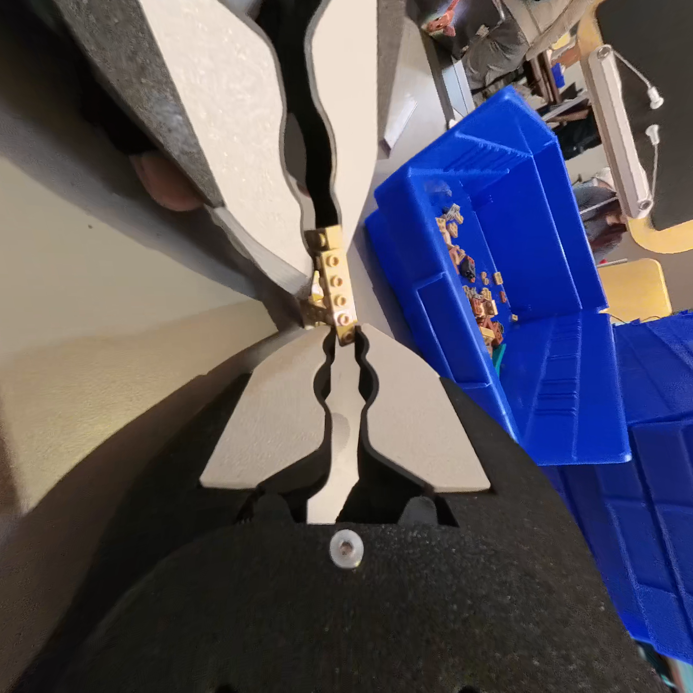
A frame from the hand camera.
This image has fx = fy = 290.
| depth margin the surface at (690, 529) over the surface at (188, 310) | 87 mm. |
| range the tan studded bar at (335, 288) to the surface at (690, 529) | 298 mm. |
| deeper object, the surface at (33, 125) vs the surface at (610, 365) | The surface at (610, 365). |
| the tan studded bar at (335, 288) distance to camera | 118 mm. |
| the surface at (292, 64) observed depth | 84 mm. |
| the surface at (140, 568) distance to camera | 50 mm. |
